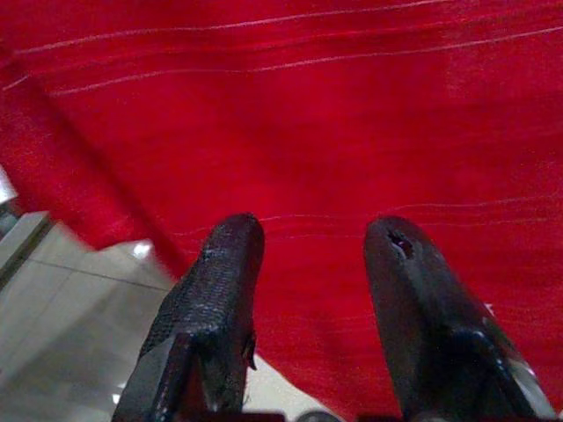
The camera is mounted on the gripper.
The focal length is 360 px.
What's the distance from my viewpoint to the point at (257,67)?
0.165 m.

What's the distance from my viewpoint to the point at (237,260)?
0.072 m.

What's the distance from my viewpoint to the point at (384,268)?
0.083 m.

What's the distance from my viewpoint to the point at (485,59)?
0.152 m.

What's the distance from my viewpoint to the point at (222,393)?
0.066 m.

What's the distance from my viewpoint to the point at (187,351)?
0.057 m.

